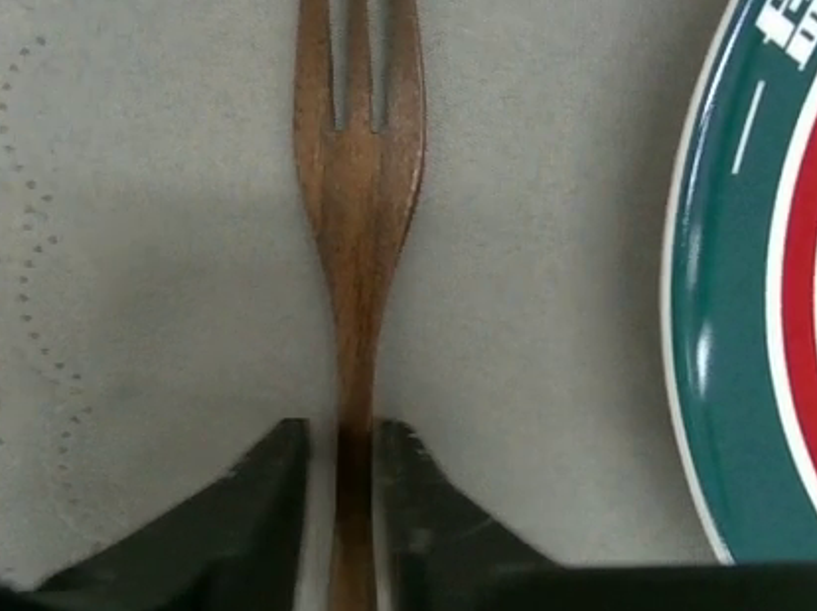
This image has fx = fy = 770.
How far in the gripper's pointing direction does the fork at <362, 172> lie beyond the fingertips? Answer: ~3.1 cm
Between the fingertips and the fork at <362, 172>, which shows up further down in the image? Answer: the fingertips
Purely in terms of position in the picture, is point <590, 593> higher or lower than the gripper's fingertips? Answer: lower
